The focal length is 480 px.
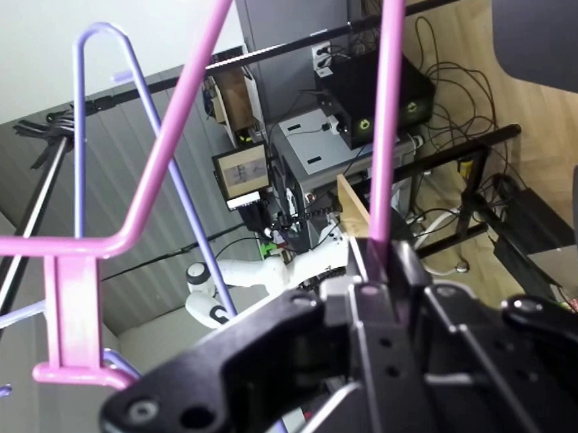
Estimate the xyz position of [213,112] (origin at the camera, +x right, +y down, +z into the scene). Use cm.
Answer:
(-54.9, -75.9, 354.5)

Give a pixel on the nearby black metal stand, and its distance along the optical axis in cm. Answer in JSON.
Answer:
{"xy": [1, 286], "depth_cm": 42.3}

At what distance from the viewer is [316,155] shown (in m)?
2.886

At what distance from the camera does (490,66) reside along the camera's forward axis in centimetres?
207.4

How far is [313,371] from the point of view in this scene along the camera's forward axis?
4.84 inches

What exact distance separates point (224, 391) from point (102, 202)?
4.414 m

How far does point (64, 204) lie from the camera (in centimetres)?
390.5

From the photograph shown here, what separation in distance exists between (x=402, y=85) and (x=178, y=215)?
8.552 feet

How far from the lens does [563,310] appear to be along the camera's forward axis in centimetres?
11.9

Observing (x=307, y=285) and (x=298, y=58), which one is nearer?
(x=307, y=285)

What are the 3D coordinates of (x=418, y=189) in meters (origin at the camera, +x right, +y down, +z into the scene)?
(0.884, -0.182, 3.283)

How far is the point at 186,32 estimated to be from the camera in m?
2.734

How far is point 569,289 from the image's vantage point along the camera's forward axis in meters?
1.601

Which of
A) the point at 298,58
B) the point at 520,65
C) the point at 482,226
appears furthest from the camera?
the point at 298,58

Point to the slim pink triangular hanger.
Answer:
(164, 145)

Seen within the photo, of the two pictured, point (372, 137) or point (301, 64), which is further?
point (301, 64)

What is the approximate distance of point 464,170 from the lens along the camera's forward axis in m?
2.499

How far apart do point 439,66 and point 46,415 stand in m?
3.506

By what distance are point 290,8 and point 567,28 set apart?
2.598m
